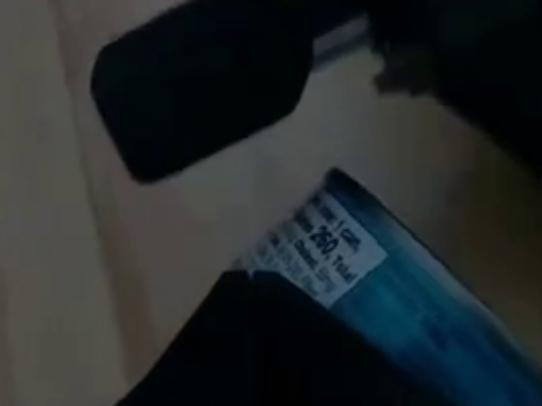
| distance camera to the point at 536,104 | 13.4 cm |
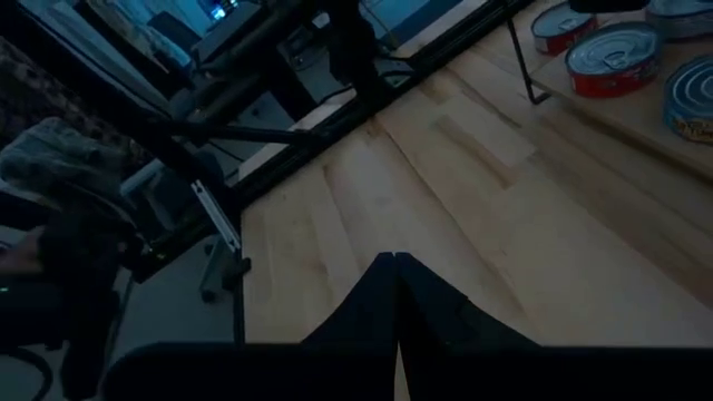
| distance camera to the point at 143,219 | 161.0 cm |
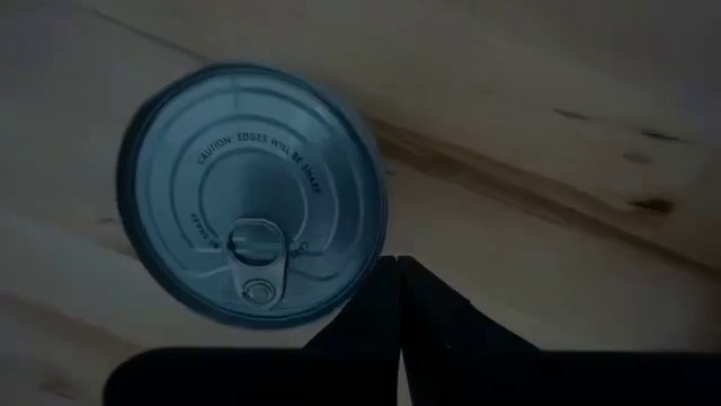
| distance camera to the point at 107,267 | 15.8 cm |
